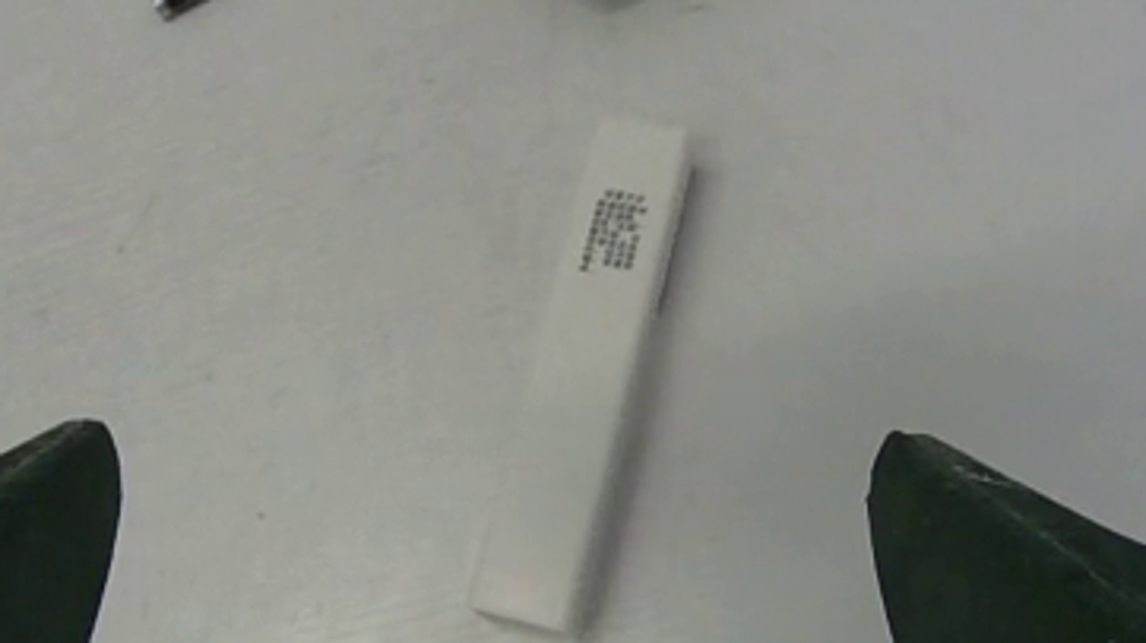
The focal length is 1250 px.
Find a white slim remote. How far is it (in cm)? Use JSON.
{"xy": [590, 369], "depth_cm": 34.9}
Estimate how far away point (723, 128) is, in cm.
39.4
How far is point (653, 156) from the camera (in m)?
0.369
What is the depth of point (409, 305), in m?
0.391
